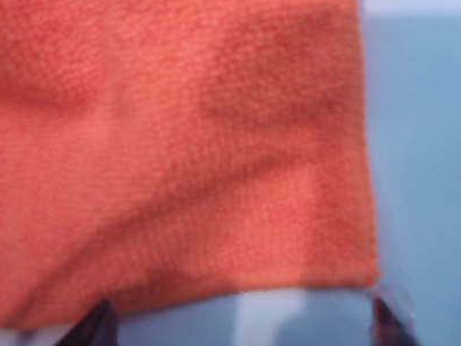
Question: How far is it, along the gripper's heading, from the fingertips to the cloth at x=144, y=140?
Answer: 1.1 inches.

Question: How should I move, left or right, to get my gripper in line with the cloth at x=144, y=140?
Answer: Left.

